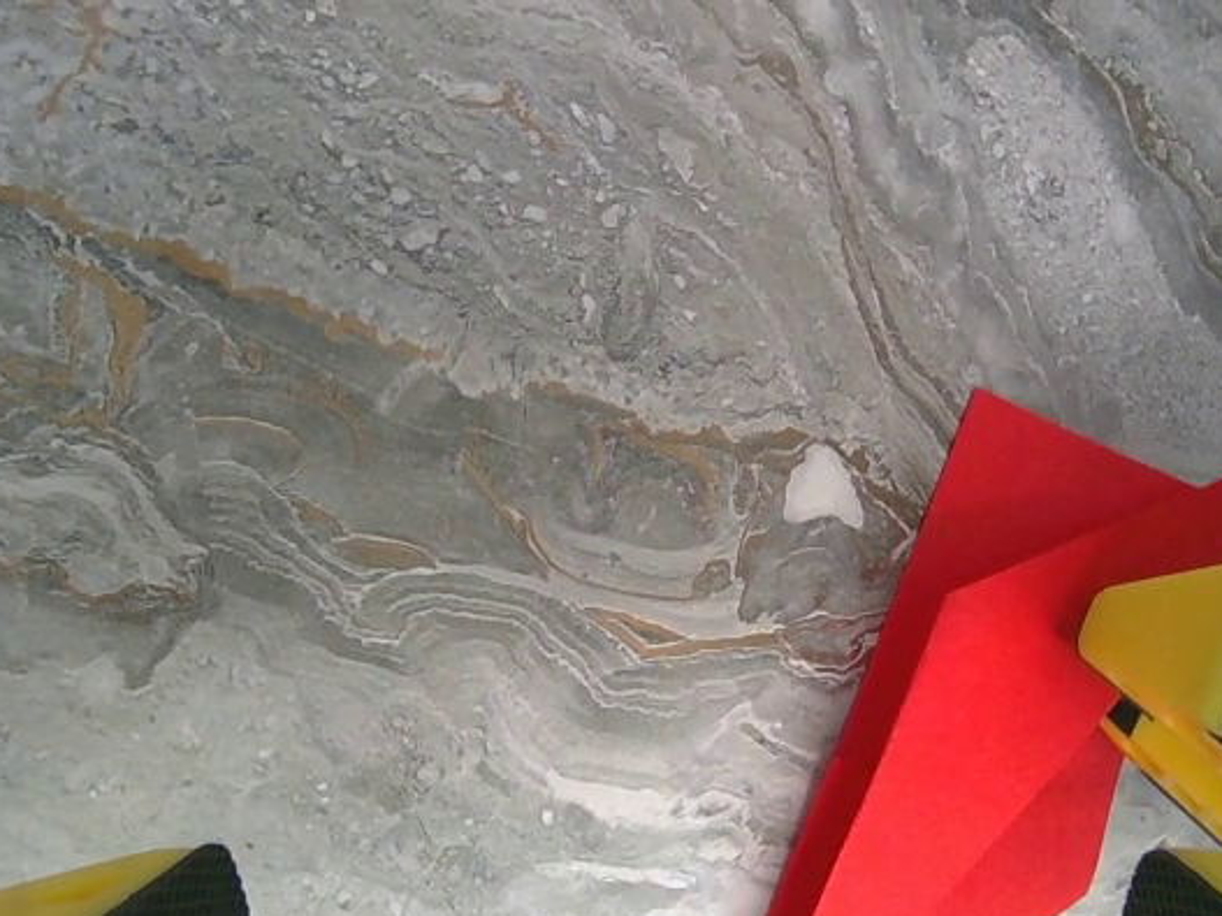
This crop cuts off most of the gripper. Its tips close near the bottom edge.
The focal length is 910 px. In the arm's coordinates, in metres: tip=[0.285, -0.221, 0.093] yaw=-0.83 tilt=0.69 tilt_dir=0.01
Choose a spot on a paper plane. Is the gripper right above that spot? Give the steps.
Paper plane: pixel (961, 789)
Where the gripper would land: (469, 771)
Gap right in the image ≈ 0.105 m
Gap up in the image ≈ -0.010 m
Image right, in the arm's axes = (cos(yaw), sin(yaw)) = (cos(-0.83), sin(-0.83)) = (0.675, -0.738)
Image up, in the arm's axes = (-sin(yaw), cos(yaw)) = (0.738, 0.675)
Move = gap right × image right + gap up × image up = 0.105 × (0.675, -0.738) + (-0.010) × (0.738, 0.675) = (0.063, -0.084) m
New position = tip + move = (0.285, -0.221) + (0.063, -0.084) = (0.348, -0.305) m
Distance to move = √(0.063² + (-0.084)²) = 0.105 m
Lined up (within 0.02 m)? 0.105 ≥ 0.02, so no
